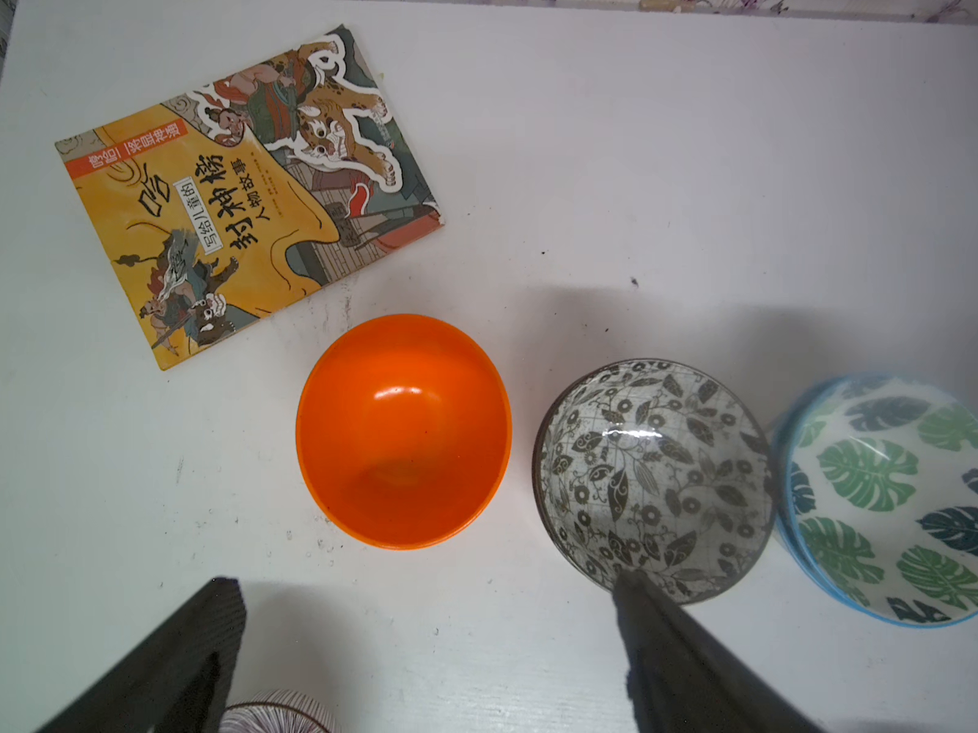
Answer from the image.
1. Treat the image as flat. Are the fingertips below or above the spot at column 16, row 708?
above
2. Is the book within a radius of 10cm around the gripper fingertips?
nope
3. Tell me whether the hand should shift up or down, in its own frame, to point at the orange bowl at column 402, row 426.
down
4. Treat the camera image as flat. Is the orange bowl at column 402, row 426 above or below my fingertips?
above
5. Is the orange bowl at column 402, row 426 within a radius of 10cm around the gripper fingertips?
nope
